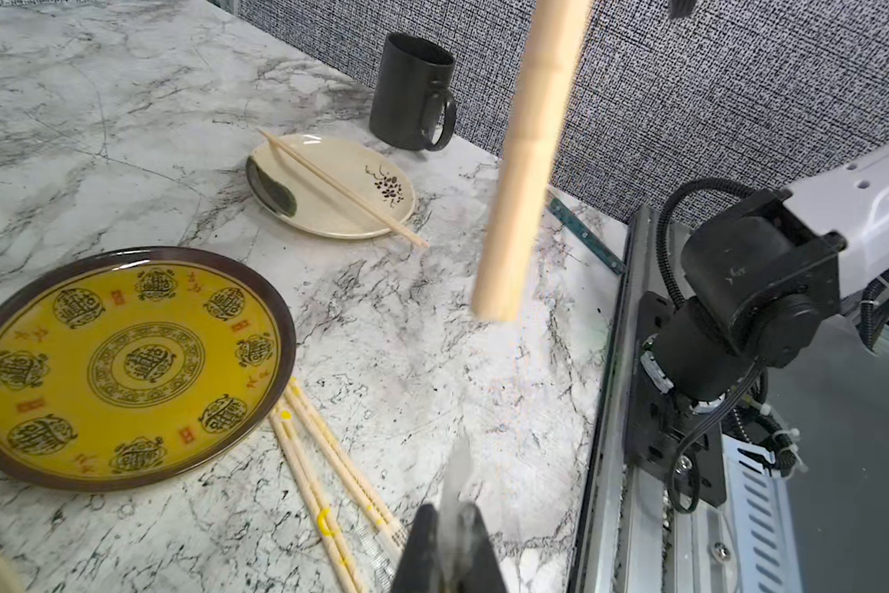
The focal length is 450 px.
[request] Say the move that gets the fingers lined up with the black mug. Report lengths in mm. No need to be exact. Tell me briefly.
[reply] Slide 30 millimetres left and 29 millimetres up.
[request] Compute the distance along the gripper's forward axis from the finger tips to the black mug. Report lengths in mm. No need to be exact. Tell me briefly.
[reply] Roughly 447 millimetres.
